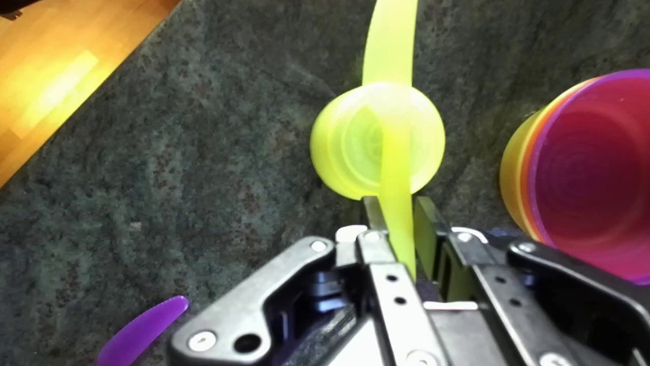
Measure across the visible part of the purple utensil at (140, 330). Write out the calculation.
Physical size ≈ 2.1 cm
Opposite edges: (131, 321), (152, 342)
Apparent size = √((152 - 131)² + (342 - 321)²) = 30 px
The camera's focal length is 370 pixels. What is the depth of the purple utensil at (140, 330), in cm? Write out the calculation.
Depth = focal length · physical size / apparent size = 370 · 2.1 / 30 = 25.9 cm
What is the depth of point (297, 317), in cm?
11.7
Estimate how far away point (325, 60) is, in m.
0.253
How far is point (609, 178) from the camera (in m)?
0.251
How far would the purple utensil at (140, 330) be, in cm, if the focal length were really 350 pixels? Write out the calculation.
Depth = focal length · physical size / apparent size = 350 · 2.1 / 30 = 24.5 cm
